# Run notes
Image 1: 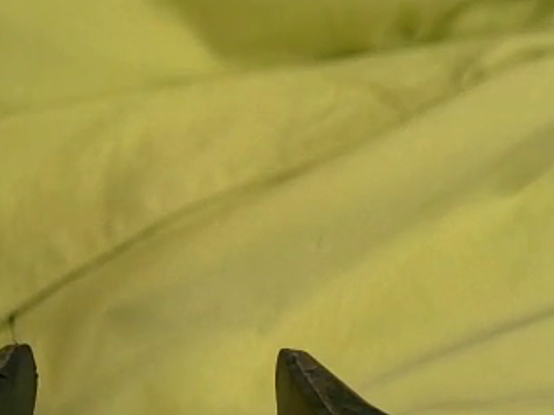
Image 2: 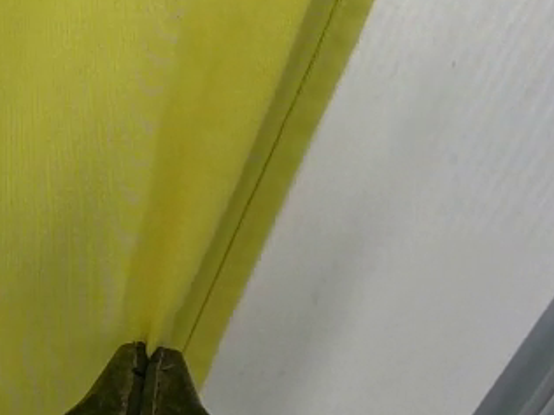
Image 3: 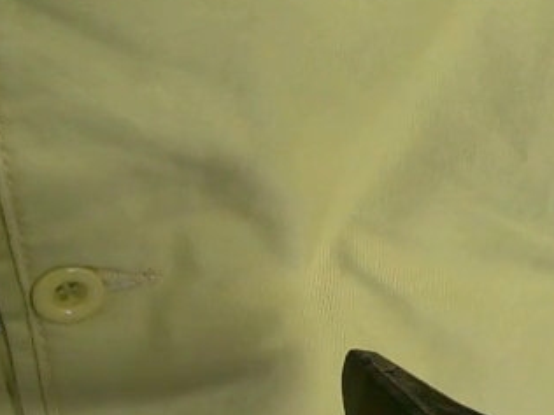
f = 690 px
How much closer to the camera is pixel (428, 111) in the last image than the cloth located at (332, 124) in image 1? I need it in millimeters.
88 mm
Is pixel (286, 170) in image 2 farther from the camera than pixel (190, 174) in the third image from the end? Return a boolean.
false
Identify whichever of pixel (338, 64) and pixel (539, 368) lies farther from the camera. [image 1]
pixel (539, 368)
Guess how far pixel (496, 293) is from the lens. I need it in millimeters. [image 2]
about 205 mm
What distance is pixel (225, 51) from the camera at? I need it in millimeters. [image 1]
about 248 mm
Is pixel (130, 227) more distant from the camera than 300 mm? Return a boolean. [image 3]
false
